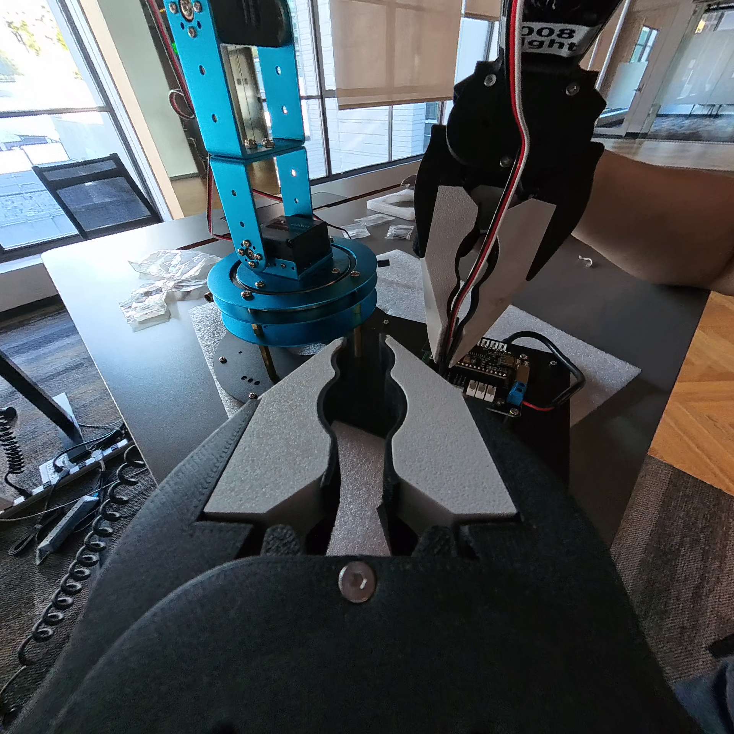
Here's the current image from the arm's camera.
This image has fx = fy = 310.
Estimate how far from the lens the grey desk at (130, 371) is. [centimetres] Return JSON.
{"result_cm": 26.6}
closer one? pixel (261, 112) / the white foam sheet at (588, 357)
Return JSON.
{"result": "white foam sheet at (588, 357)"}
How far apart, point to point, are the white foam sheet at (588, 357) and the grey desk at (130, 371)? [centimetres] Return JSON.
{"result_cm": 38.6}
